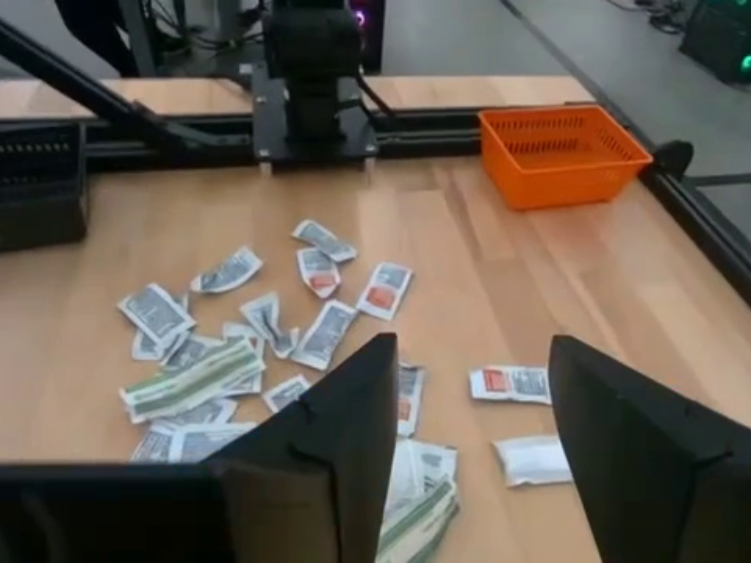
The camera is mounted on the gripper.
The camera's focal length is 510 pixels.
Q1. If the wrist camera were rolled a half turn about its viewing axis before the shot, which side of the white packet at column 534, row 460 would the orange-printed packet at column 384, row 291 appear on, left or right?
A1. right

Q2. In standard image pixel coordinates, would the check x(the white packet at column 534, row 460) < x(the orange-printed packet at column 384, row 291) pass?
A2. no

